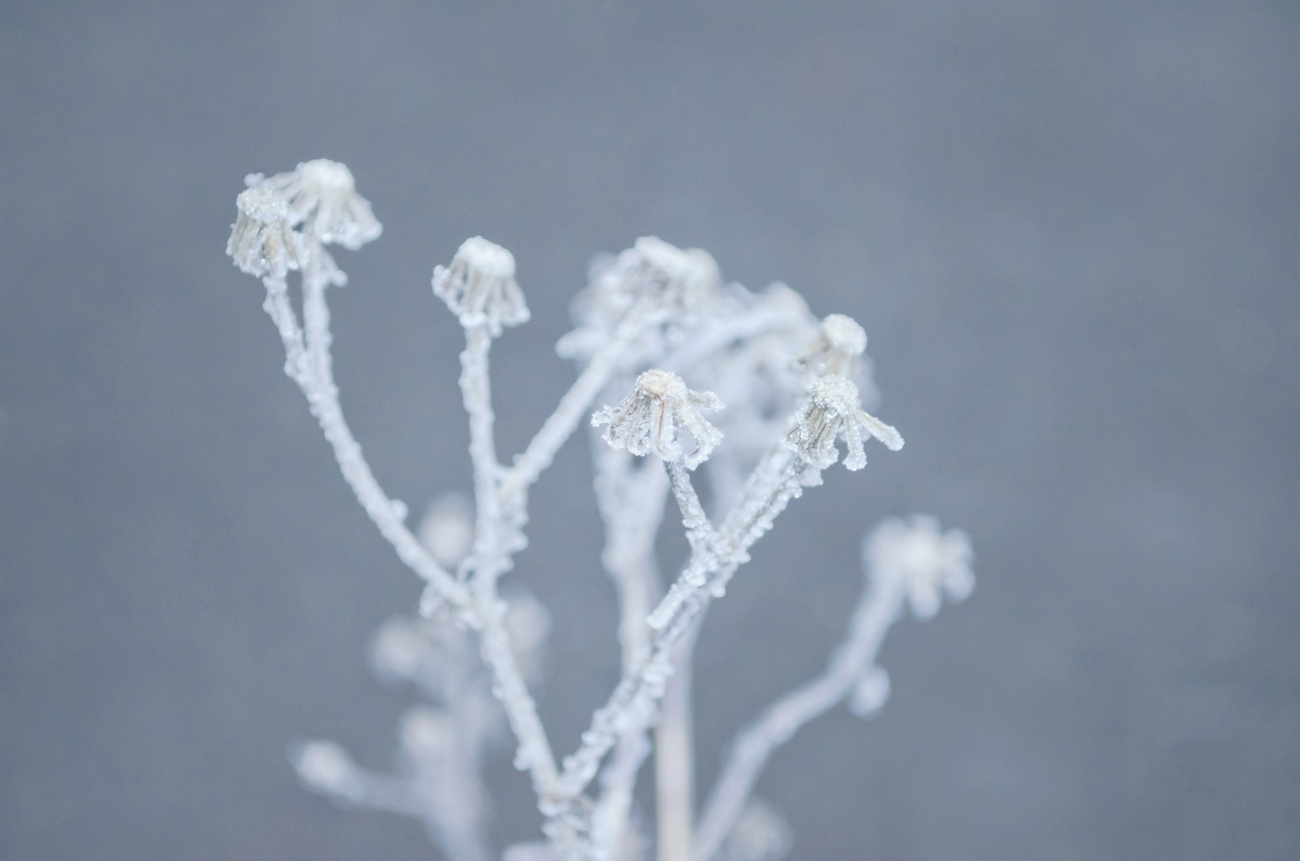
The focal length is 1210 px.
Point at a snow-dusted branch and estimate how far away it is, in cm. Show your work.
Position in the image: (312, 363)
Edges: (273, 180), (456, 605)
Span in the image = √((456 - 273)² + (605 - 180)²) = 463 px
Actual span ≈ 3.5 cm
Depth = focal length × actual span / span in the image = 1210 × 3.5 / 463 = 9.1 cm
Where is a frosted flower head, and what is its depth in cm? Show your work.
Position in the image: (641, 294)
Edges: (556, 345), (713, 259)
Span in the image = √((713 - 556)² + (345 - 259)²) = 179 px
Actual span ≈ 1.5 cm
Depth = focal length × actual span / span in the image = 1210 × 1.5 / 179 = 10.1 cm
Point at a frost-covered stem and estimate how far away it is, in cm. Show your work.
Position in the image: (491, 567)
Edges: (468, 329), (542, 797)
Span in the image = √((542 - 468)² + (797 - 329)²) = 474 px
Actual span ≈ 3.9 cm
Depth = focal length × actual span / span in the image = 1210 × 3.9 / 474 = 10.0 cm
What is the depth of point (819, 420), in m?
0.083
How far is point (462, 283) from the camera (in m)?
0.093
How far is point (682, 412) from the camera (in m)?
0.081
